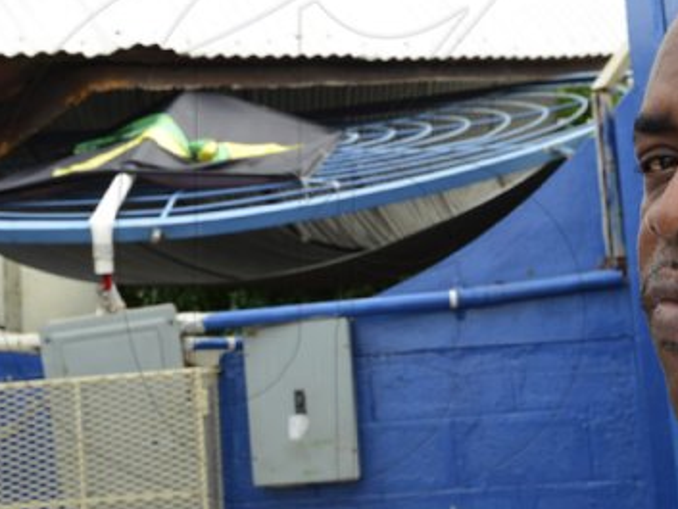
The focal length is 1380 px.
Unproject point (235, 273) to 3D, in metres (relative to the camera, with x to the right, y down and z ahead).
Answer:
(-0.59, 0.11, 7.88)

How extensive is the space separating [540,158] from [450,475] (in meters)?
1.93

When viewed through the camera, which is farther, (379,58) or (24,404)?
(379,58)

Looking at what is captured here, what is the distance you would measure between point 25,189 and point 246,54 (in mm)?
1904

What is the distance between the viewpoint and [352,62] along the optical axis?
29.0 ft

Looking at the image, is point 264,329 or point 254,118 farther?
point 254,118

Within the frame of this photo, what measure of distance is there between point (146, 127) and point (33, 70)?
1096 millimetres

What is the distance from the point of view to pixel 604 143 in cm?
587

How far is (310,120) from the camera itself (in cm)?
883

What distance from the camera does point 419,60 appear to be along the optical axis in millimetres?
8986

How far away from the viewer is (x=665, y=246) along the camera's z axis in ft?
3.51

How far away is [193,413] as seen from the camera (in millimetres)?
5982

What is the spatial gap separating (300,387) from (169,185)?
1695 mm

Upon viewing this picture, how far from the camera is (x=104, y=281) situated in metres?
6.43

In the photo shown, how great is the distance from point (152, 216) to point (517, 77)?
3.41m

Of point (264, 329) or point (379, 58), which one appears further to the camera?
point (379, 58)

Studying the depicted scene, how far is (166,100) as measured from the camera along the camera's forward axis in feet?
28.0

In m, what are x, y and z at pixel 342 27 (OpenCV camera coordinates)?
(0.03, -1.52, 9.22)

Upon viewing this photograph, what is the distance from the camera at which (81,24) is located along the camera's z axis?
344 inches

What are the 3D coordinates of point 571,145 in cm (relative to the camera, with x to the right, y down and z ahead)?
(123, -58, 730)

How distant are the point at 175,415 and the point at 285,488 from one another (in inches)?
25.2
